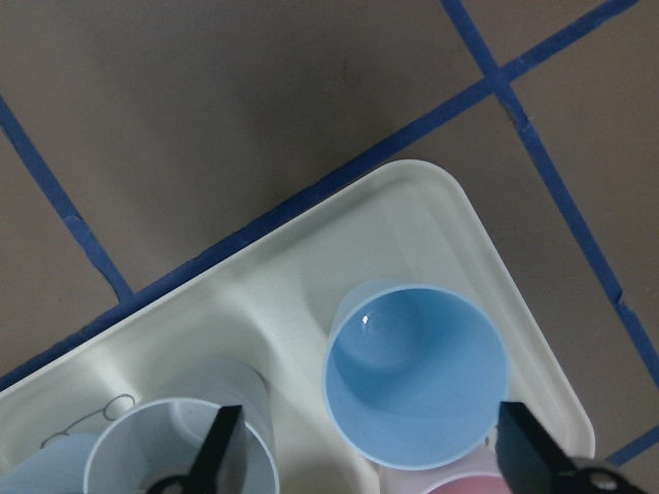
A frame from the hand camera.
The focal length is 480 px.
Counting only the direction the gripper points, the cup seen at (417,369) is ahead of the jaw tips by 10 cm.
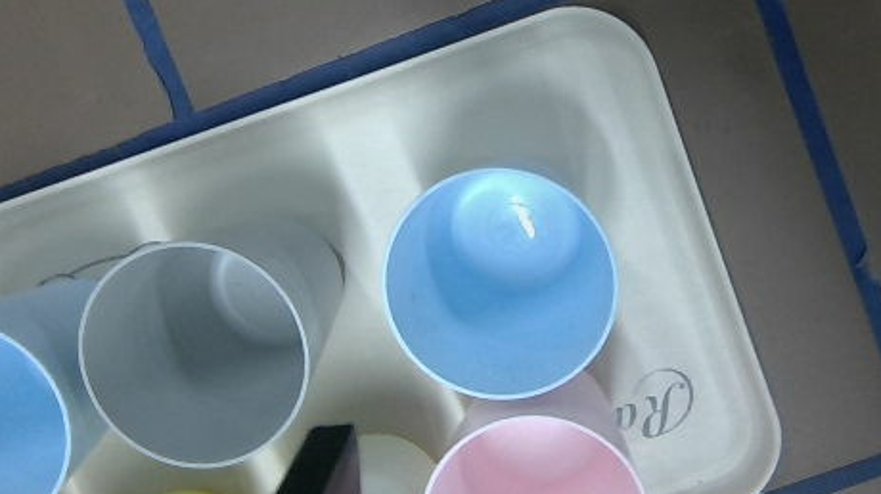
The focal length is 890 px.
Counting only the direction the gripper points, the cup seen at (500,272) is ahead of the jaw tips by 20 cm.
